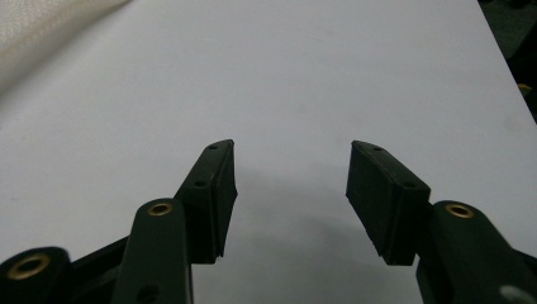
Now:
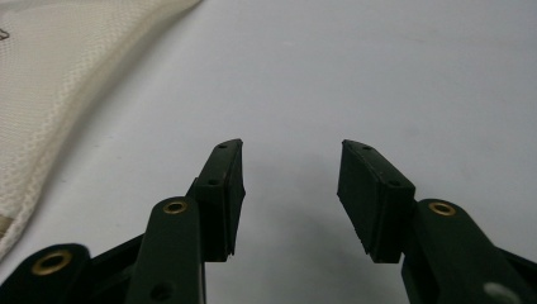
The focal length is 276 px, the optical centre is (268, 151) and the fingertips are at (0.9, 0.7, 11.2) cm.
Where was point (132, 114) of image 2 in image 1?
[44, 99]
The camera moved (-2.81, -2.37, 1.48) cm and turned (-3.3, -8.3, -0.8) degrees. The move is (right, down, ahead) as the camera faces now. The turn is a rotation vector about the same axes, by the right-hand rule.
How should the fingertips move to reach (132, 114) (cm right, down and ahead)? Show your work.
In image 1: (44, 99)
Lens distortion: small
Without the rotation = (44, 99) rotated by (3.3, 8.3, 0.8) degrees = (102, 86)
Shift in x = 102 − 132 = -30 px
Pixels from centre = 102 − 268 = -166 px
Depth = (focal length × move right − pixels from centre × move ahead) ÷ shift = (276 × (-2.81) − (-166) × 1.48) ÷ (-30) = (-775.56 − (-245.68)) ÷ (-30) = -529.88 ÷ (-30) = 17.7 cm
Right of the camera = (x − centre x) × depth ÷ focal length = (132 − 268) × 17.7 ÷ 276 = -8.7 cm
Down from the camera = (y − centre y) × depth ÷ focal length = (114 − 151) × 17.7 ÷ 276 = -2.4 cm
From the fingertips = (right, down, depth) − fingertips = (-8.7, -2.4, 17.7) − (0.9, 0.7, 11.2) = (-9.6, -3.1, 6.5) cm
Would closing now pinch that exact spot? no
